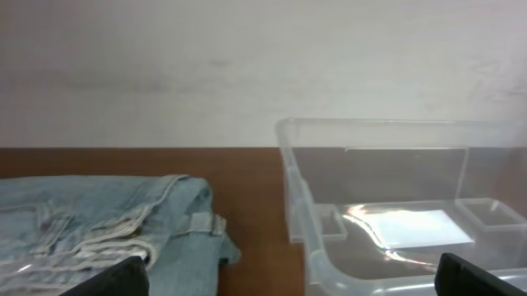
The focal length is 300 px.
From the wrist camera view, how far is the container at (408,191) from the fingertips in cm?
Measured from the fingertips, the container at (408,191) is 40.3 cm away.
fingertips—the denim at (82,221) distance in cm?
Straight-line range from the fingertips to the denim at (82,221): 23.8 cm.
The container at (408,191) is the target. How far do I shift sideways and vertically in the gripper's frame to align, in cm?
To center the container at (408,191) on the tool axis, the gripper moves 17.5 cm to the right and 16.5 cm down.
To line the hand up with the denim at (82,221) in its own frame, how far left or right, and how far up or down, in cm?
Aligning the claw with the denim at (82,221) in gripper coordinates takes 18.0 cm to the left and 8.1 cm down.
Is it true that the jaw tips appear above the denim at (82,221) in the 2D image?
No.
